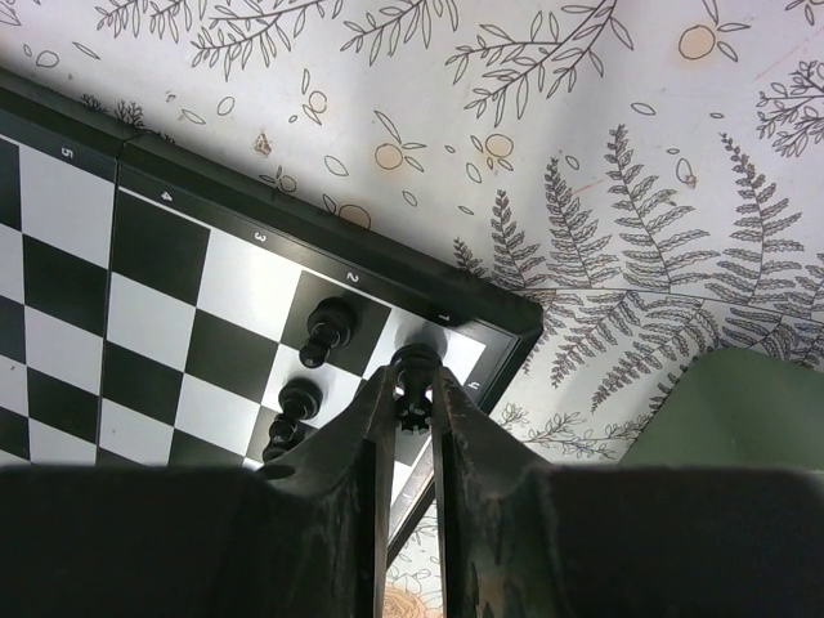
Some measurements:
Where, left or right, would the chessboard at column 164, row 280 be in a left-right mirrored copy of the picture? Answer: right
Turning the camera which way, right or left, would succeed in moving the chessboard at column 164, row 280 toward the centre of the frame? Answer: left
